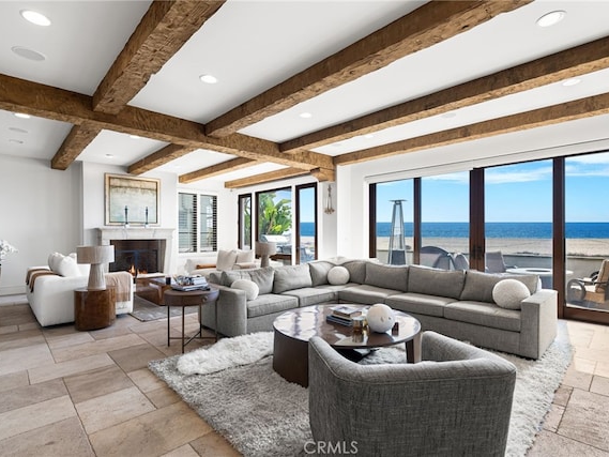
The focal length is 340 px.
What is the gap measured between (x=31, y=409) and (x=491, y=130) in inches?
208

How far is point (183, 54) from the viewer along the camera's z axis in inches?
110

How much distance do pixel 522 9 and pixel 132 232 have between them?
765 centimetres

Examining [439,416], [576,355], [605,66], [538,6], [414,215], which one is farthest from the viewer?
[414,215]

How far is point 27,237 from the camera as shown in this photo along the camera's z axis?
22.8 ft

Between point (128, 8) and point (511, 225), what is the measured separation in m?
5.25

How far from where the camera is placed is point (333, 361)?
1.43m

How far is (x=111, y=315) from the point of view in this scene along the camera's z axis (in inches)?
178

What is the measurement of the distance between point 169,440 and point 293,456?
0.77 metres

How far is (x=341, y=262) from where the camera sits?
563 cm

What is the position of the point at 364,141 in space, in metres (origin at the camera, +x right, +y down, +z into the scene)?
(0.97, -1.39, 5.46)

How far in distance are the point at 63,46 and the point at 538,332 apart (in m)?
4.69

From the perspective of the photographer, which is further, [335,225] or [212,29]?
[335,225]

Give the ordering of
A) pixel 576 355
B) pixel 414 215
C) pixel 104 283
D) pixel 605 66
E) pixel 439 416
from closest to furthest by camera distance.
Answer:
pixel 439 416 → pixel 605 66 → pixel 576 355 → pixel 104 283 → pixel 414 215

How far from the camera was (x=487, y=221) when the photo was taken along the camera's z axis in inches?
205

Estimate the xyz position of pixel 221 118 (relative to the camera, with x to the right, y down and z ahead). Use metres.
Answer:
(-1.01, -1.35, 4.23)

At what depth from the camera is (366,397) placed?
4.18ft

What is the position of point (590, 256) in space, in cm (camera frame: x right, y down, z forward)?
(381, 37, 440)

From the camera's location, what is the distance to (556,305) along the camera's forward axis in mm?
3572

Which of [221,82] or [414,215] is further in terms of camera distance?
[414,215]

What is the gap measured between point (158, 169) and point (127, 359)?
5559mm

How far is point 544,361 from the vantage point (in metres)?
3.05

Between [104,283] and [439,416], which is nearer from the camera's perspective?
[439,416]
